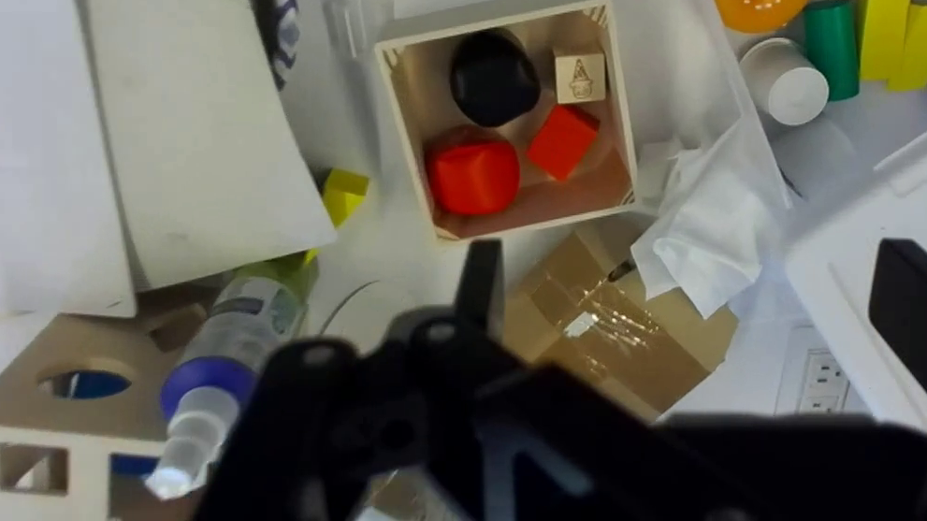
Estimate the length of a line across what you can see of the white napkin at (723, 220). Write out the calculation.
True size ≈ 7.0 cm
Edge pixels: (665, 192), (765, 241)
Size in the image = √((765 − 665)² + (241 − 192)²) = 111 px
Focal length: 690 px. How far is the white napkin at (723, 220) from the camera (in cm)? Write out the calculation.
Distance from the camera = focal length × true size ÷ size in the image = 690 × 7.0 ÷ 111 = 43.5 cm
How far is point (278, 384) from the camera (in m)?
0.10
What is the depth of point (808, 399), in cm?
57.8
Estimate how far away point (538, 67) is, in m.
0.42
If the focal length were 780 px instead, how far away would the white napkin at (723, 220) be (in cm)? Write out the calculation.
Distance from the camera = focal length × true size ÷ size in the image = 780 × 7.0 ÷ 111 = 49.2 cm
